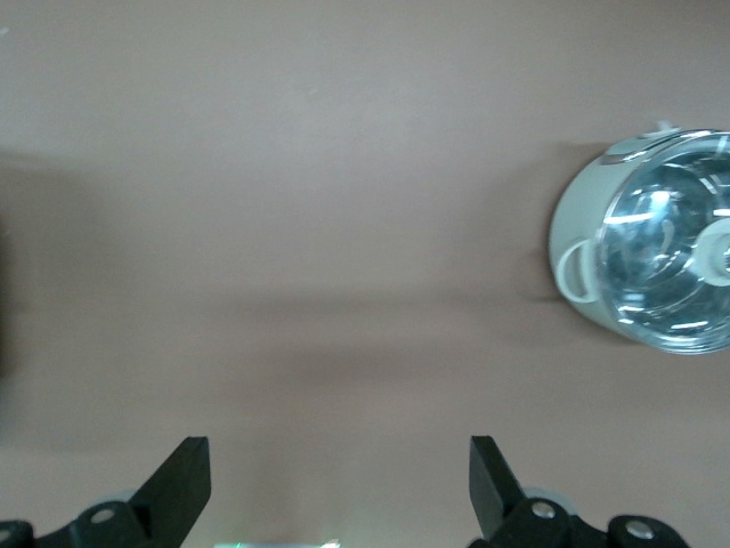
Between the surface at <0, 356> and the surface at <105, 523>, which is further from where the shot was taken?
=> the surface at <0, 356>
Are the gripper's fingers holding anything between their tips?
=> No, nothing
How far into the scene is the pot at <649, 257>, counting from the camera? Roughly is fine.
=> 572 mm
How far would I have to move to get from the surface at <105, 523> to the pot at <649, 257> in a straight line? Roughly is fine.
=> 642 mm
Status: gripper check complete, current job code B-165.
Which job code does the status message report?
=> The job code reported is B-165.
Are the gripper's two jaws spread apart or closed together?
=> Spread apart
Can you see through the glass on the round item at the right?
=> Yes, the glass is see-through.
